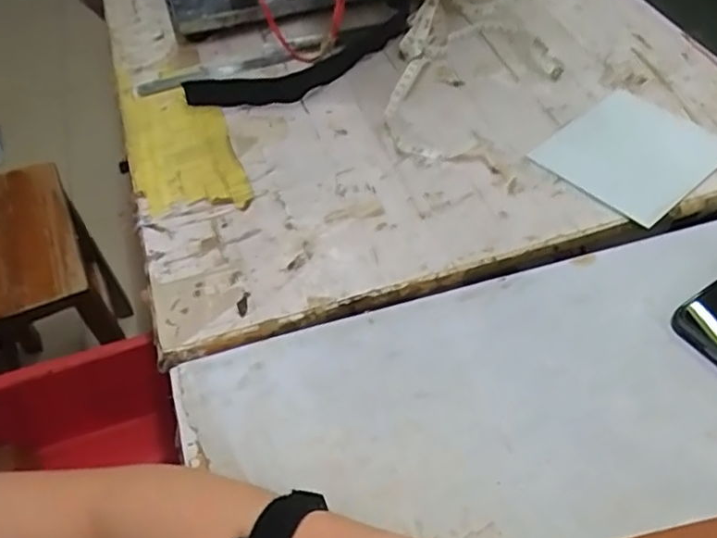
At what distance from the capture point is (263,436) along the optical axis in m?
0.409

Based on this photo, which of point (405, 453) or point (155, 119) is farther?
point (155, 119)

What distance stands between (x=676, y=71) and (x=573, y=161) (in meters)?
0.173

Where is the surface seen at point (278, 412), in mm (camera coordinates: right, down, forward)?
(-53, 95, 417)

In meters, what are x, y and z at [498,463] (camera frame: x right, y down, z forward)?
(0.088, 0.123, 0.396)

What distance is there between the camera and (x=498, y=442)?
404mm

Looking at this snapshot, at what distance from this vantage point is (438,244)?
513mm

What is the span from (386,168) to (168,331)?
9.42 inches

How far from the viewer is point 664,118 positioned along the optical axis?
23.42 inches

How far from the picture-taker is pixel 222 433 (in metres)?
0.411

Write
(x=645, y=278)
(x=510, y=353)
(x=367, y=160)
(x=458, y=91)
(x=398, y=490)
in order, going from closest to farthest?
(x=398, y=490) → (x=510, y=353) → (x=645, y=278) → (x=367, y=160) → (x=458, y=91)

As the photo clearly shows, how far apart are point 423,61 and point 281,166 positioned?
194 millimetres

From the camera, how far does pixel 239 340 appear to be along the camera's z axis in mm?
465

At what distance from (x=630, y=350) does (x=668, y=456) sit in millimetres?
75

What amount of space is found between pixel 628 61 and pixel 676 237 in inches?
9.31

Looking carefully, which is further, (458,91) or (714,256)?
(458,91)

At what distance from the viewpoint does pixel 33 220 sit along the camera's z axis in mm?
1007

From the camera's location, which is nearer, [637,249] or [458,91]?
[637,249]

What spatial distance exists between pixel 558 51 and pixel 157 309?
49.0 centimetres

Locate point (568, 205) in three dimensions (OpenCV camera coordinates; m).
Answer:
(0.177, -0.054, 0.535)

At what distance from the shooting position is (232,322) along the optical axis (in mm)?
472

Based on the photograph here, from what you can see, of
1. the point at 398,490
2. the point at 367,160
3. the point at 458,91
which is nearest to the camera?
the point at 398,490

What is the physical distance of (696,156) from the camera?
0.563 m
